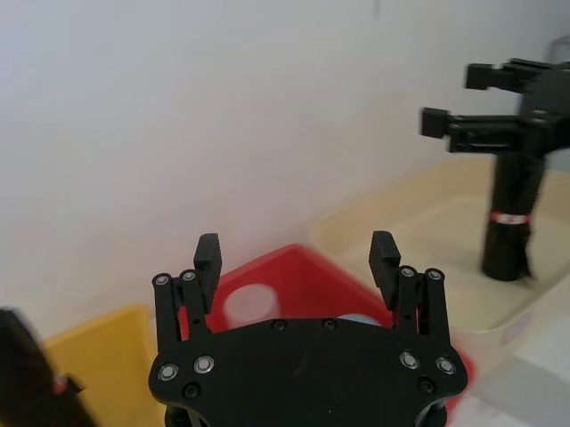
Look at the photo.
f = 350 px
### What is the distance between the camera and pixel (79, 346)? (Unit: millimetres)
361

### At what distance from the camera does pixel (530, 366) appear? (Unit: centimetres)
36.6

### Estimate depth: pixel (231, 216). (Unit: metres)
0.456

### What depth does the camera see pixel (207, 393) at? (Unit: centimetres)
9.6

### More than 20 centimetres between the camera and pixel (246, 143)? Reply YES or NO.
YES

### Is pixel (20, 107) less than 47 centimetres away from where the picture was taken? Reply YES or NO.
YES

